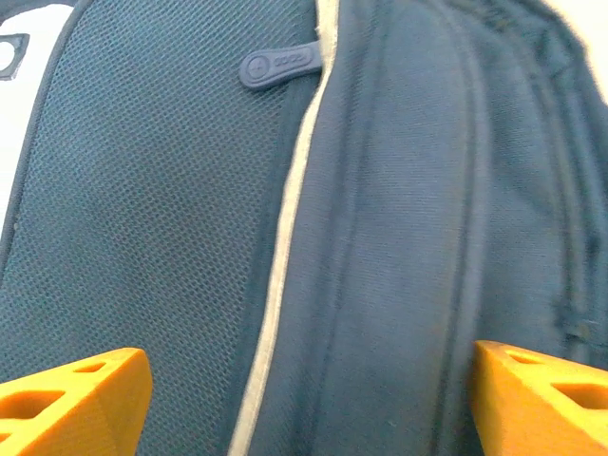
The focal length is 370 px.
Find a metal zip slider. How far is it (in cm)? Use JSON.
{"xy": [269, 66], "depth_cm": 11.6}
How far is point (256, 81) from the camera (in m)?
0.117
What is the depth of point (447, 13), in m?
0.116
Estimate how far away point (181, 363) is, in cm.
10.7
